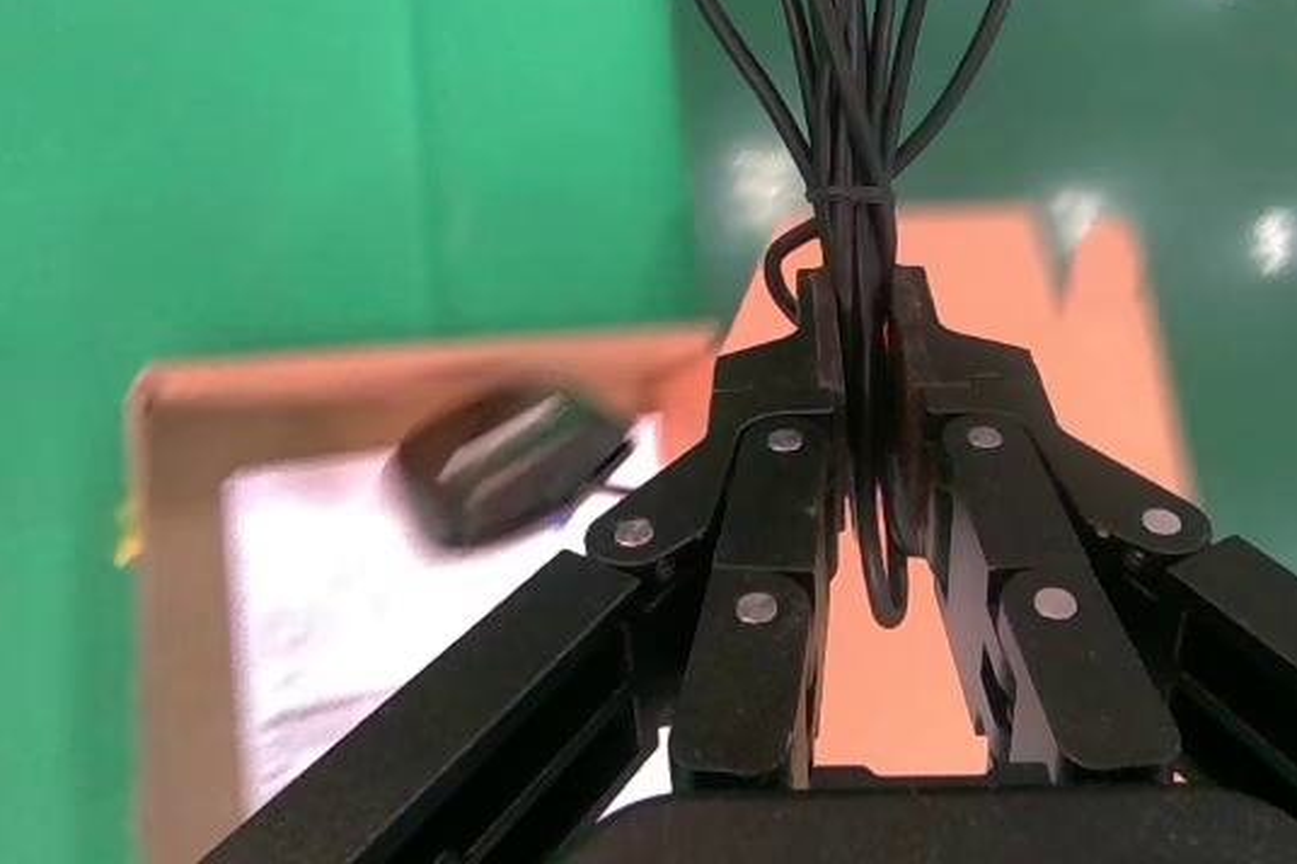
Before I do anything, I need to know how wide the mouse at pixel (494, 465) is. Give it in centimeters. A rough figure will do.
around 4 cm
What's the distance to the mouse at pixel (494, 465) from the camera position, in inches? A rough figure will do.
around 13 in
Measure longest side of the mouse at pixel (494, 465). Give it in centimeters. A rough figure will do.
around 7 cm
